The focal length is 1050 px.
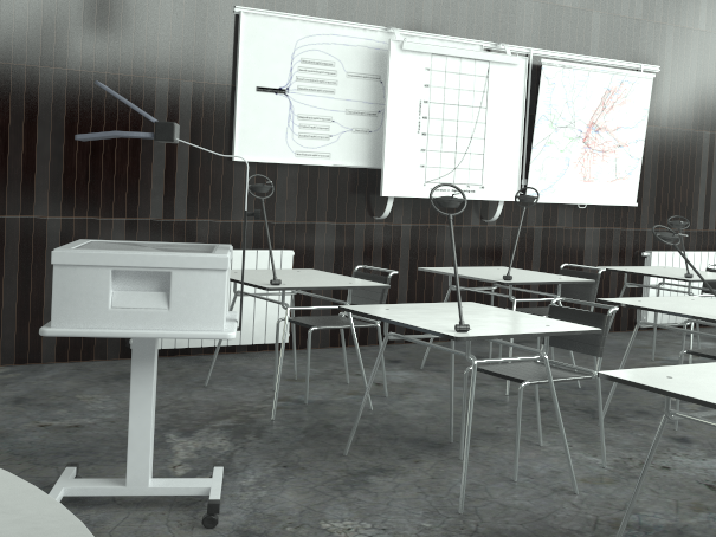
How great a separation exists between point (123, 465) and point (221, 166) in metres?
2.88

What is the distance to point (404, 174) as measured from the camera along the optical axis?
7261mm

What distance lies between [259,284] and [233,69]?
6.97 feet

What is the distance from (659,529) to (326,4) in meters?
4.54

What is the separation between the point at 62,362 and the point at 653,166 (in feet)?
16.5

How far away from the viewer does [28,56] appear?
621cm

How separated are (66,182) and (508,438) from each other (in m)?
3.10

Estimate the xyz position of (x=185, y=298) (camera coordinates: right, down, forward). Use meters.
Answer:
(-0.56, 0.10, 3.51)

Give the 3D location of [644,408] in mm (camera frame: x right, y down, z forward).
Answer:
(1581, 776, 5727)

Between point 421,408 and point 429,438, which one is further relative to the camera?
point 421,408

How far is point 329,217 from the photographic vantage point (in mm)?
7266

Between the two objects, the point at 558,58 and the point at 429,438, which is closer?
the point at 429,438

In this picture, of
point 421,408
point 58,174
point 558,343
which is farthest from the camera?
point 58,174

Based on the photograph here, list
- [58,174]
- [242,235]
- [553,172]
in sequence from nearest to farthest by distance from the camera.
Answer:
[58,174] → [242,235] → [553,172]

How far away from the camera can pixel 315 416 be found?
17.4 ft

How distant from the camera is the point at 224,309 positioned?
353cm

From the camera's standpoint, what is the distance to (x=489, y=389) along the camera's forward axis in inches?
241

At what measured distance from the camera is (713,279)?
6.62 m

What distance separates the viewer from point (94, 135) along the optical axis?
11.8 feet

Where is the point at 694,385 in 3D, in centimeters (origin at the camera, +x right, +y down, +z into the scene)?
(96, 34, 296)

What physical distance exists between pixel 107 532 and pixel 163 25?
3.85 m

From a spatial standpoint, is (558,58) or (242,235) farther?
(558,58)

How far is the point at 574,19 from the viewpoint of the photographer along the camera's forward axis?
8.17 m
